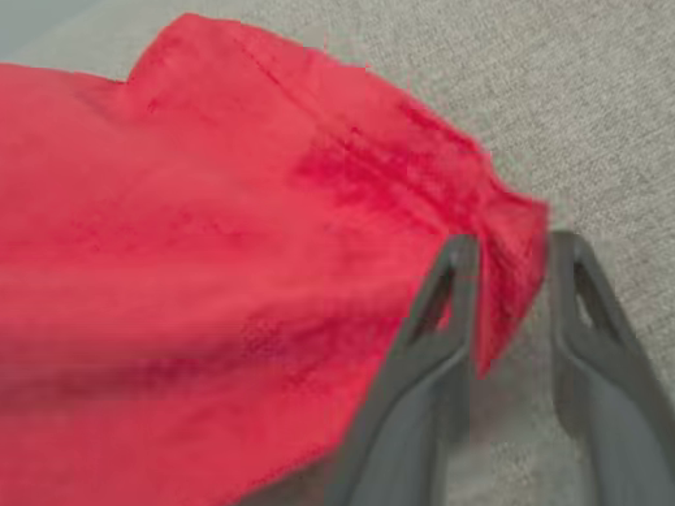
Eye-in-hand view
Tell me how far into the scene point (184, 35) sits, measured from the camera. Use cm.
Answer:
The camera is 18.6cm from point (184, 35).
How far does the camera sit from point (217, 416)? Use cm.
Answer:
The depth is 13.8cm.
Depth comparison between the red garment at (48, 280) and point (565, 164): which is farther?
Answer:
The red garment at (48, 280), I'd say.
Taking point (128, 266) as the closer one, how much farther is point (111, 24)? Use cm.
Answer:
About 15.4cm.
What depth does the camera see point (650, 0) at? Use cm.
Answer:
About 15.0cm from the camera.
